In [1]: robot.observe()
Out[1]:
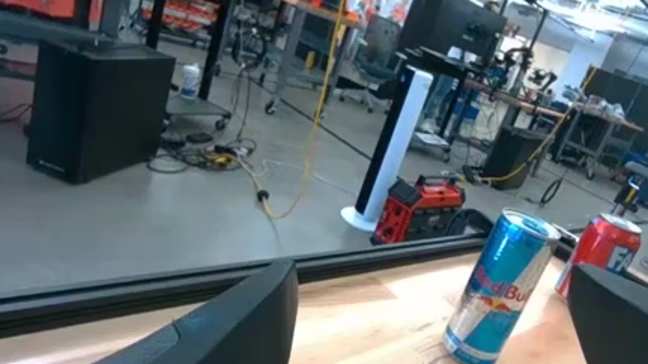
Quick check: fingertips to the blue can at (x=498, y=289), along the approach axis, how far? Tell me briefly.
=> Roughly 247 millimeters.
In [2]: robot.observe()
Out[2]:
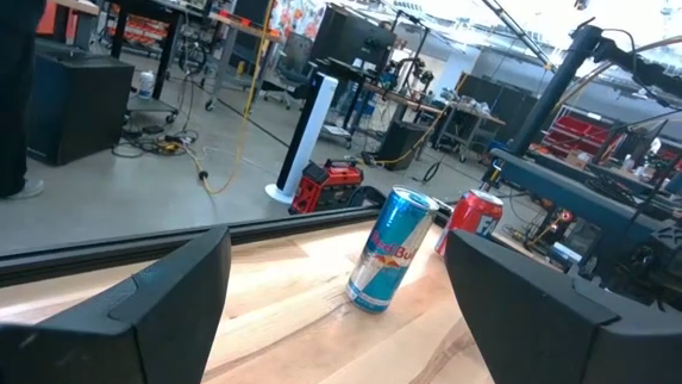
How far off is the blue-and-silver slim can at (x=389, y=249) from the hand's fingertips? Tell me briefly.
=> Looks like 295 millimeters.
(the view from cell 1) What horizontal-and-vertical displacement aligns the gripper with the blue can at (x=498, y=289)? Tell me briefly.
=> Just 76 millimeters to the right and 147 millimeters down.
